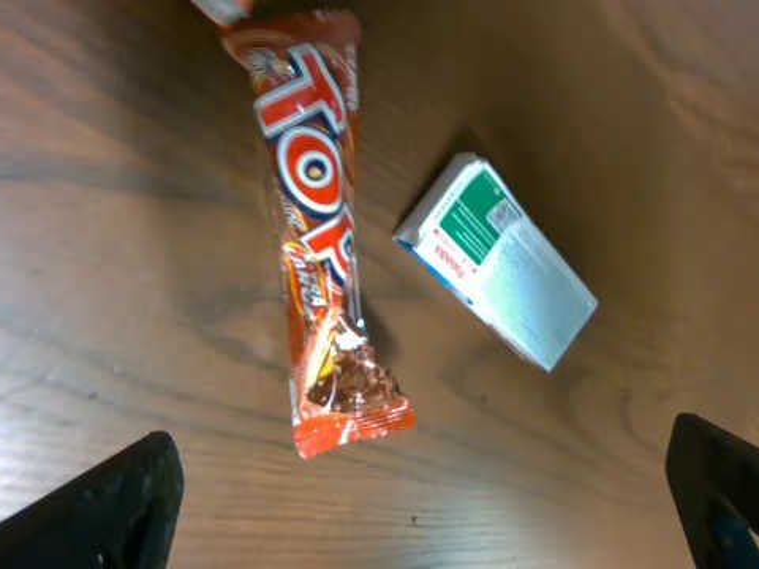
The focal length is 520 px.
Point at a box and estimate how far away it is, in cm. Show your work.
Location: (468, 229)
Edge pixels: (466, 303), (536, 227)
Size in pixels = sqrt((536 - 466)^2 + (303 - 227)^2) = 103 px
True size: about 5.1 cm
Distance = focal length * true size / size in pixels = 520 * 5.1 / 103 = 25.7 cm
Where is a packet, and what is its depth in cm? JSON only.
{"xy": [296, 49], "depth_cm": 17.8}
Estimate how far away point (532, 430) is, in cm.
33.3
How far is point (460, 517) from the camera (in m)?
0.315
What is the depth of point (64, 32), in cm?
16.0
